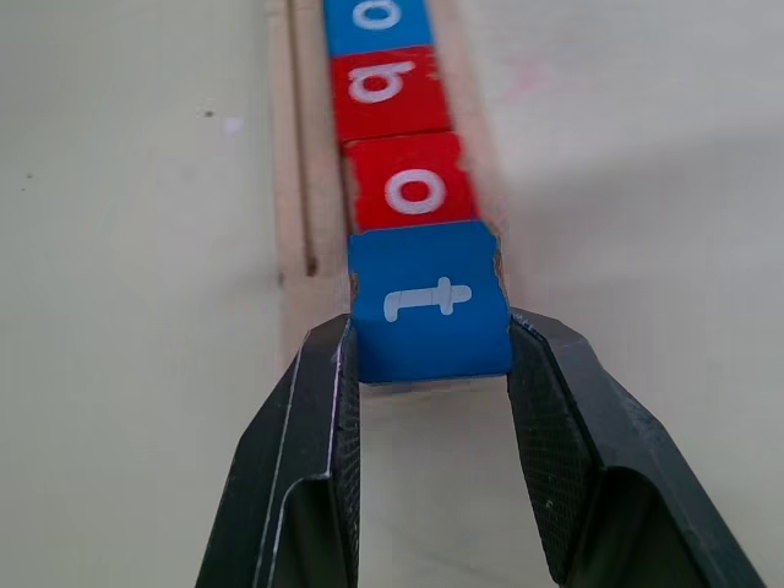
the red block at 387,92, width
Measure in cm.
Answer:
Around 3.2 cm, I'd say.
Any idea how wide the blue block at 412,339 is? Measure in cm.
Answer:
3.0 cm wide.
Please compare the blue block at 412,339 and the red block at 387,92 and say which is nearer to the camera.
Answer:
The closer one is the blue block.
